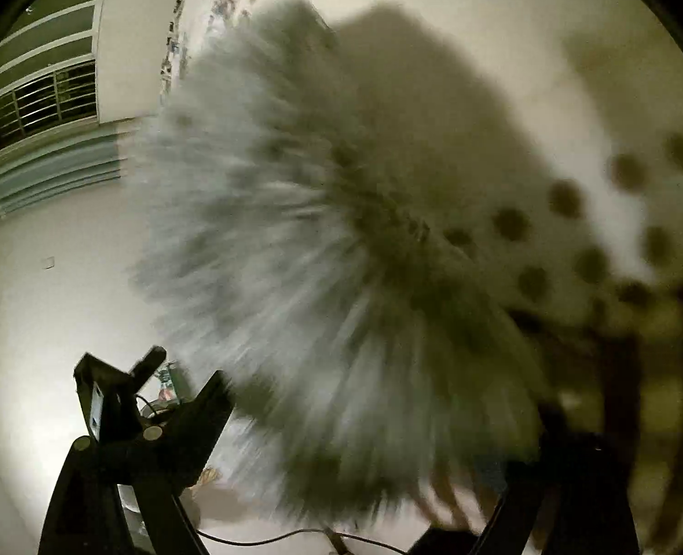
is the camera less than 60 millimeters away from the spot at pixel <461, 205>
no

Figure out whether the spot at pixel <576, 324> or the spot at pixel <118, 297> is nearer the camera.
the spot at pixel <576, 324>

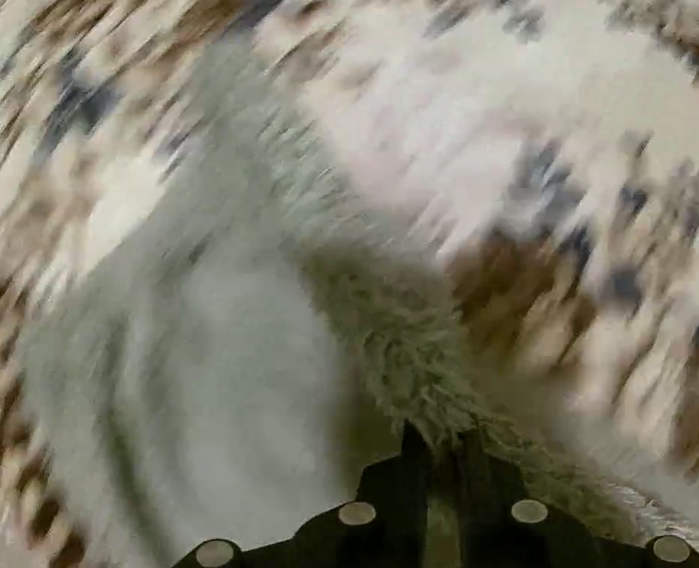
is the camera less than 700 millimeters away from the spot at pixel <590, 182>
yes

